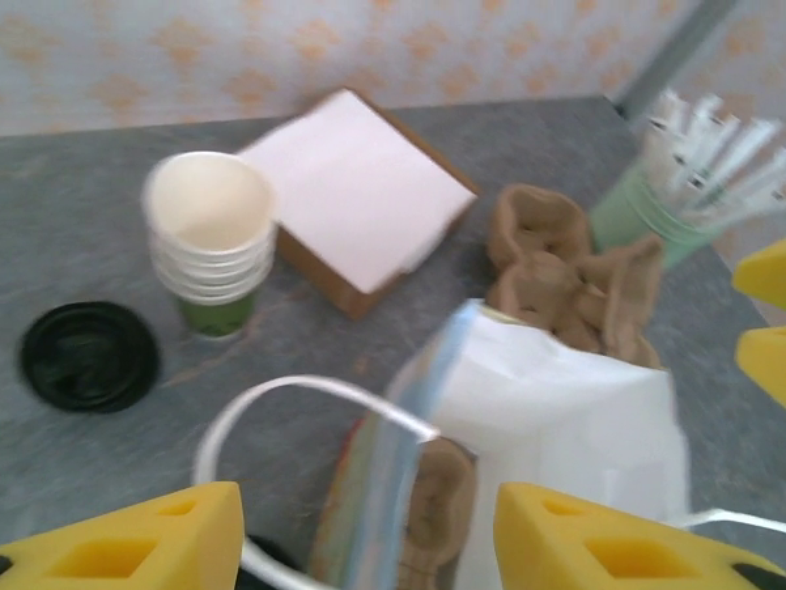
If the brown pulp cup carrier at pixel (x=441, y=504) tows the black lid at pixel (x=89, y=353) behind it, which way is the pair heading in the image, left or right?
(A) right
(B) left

(A)

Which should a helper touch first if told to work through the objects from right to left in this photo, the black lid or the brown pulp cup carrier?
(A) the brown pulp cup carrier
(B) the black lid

(A)

